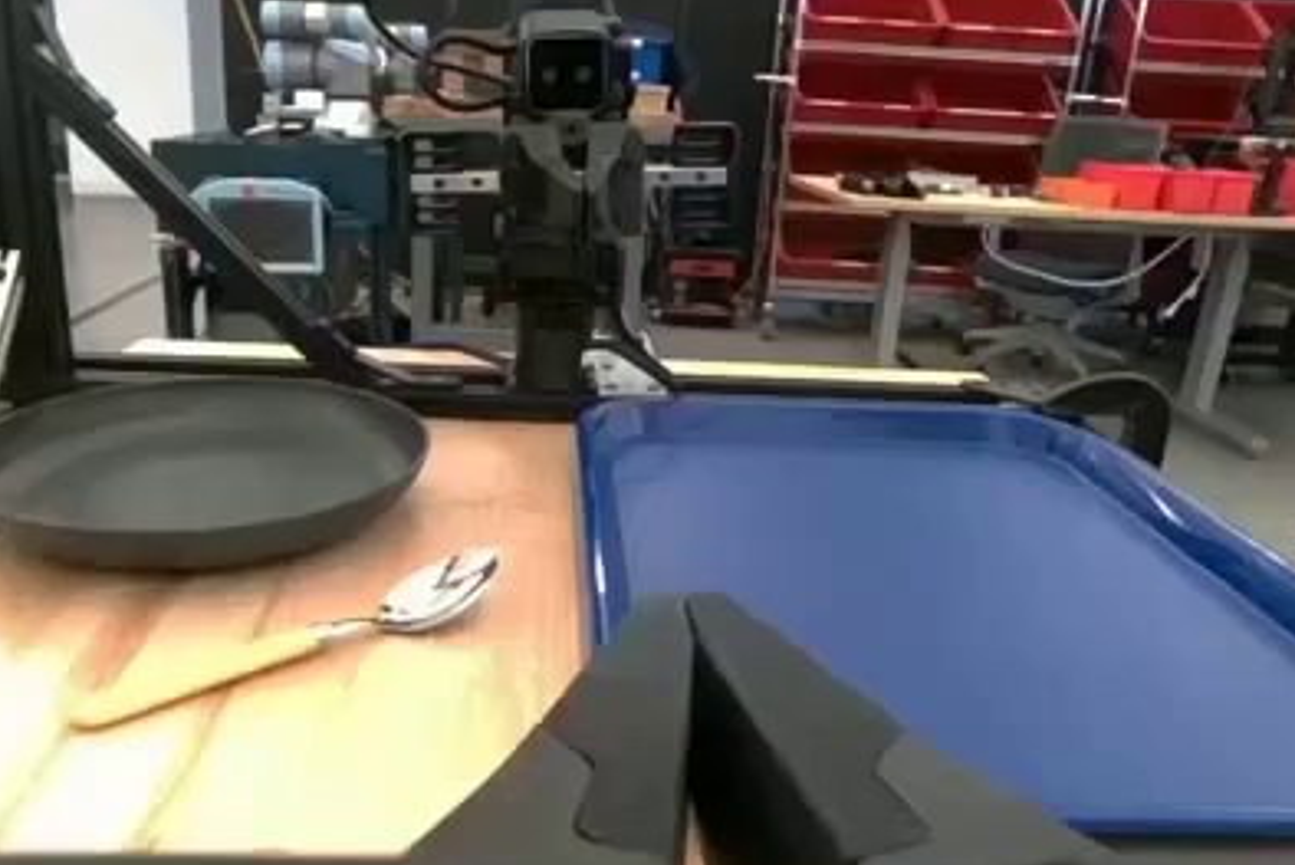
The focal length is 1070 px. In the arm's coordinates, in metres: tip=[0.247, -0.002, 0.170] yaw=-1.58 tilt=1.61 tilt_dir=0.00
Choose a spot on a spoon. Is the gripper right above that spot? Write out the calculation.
Spoon: pixel (432, 596)
Going straight down, the gripper lands: below the image
Gap right in the image ~ -0.069 m
Gap up in the image ~ 0.335 m
Image right, in the arm's axes = (cos(yaw), sin(yaw)) = (cos(-1.58), sin(-1.58)) = (-0.009, -1.000)
Image up, in the arm's axes = (-sin(yaw), cos(yaw)) = (1.000, -0.009)
Move = gap right * image right + gap up * image up = -0.069 * (-0.009, -1.000) + 0.335 * (1.000, -0.009) = (0.336, 0.066) m
Goal = tip + move = (0.247, -0.002) + (0.336, 0.066) = (0.583, 0.064) m
Length of the move = sqrt(0.336**2 + 0.066**2) = 0.342 m
Lined up (within 0.02 m)? 0.342 >= 0.02, so no
